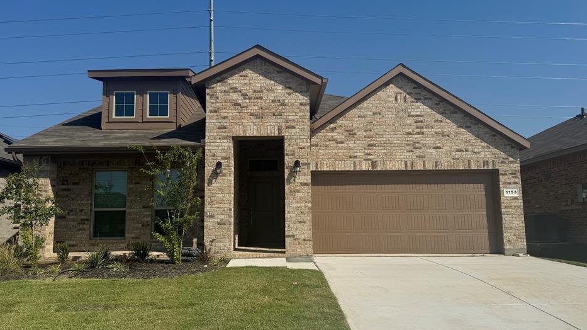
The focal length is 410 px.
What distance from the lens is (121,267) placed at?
29.3 feet

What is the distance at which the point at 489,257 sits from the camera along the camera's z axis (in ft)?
36.6

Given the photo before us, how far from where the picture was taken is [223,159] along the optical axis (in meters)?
11.1

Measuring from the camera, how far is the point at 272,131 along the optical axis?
36.7ft

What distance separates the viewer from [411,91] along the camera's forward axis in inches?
479

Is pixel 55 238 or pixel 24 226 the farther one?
pixel 55 238

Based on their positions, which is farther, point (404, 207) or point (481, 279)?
point (404, 207)

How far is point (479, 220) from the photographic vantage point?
466 inches

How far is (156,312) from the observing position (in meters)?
5.72

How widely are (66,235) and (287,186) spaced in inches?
268

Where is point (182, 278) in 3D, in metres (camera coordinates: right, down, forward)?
(-2.22, 2.25, 8.07)

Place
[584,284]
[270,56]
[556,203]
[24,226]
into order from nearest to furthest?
[584,284] → [24,226] → [270,56] → [556,203]

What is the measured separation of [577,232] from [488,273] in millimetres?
6999

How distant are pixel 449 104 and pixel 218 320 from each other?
9494 millimetres

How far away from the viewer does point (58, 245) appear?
36.5 ft

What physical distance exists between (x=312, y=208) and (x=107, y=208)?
20.3 feet

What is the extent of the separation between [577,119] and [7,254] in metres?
20.8

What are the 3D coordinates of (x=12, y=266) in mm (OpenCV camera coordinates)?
(-6139, 2203, 8776)

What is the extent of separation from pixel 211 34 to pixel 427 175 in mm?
17364

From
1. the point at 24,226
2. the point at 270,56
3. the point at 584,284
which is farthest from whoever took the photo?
the point at 270,56

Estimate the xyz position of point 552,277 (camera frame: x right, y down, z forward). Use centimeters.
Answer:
(529, 230, 844)

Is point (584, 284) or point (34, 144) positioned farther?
point (34, 144)

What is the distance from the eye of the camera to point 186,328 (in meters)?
5.05
